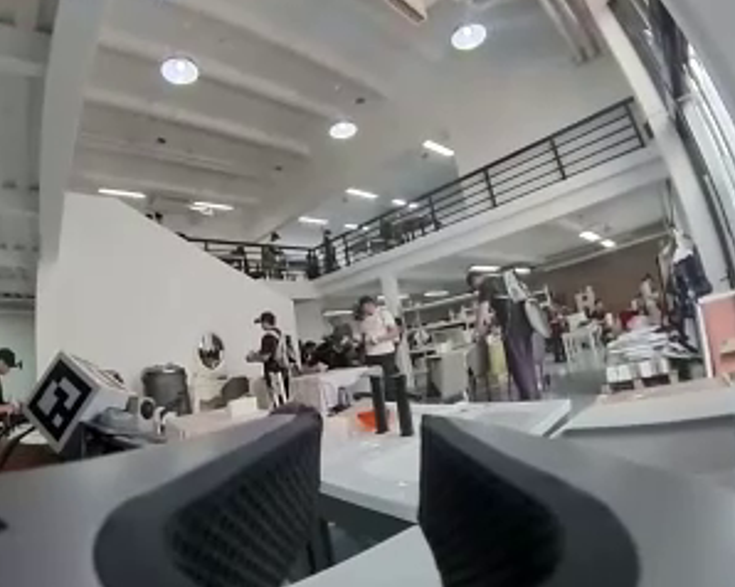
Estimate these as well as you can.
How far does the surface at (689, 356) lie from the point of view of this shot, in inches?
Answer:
I'd say 120.5 in.
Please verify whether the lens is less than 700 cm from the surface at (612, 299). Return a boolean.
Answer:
true
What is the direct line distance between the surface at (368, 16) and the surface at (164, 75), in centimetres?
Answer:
It comes to 294.6 cm.
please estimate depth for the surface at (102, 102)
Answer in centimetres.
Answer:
427.6 cm.
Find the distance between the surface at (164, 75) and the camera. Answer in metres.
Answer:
The depth is 4.167 m.
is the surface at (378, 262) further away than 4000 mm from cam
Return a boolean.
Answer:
true
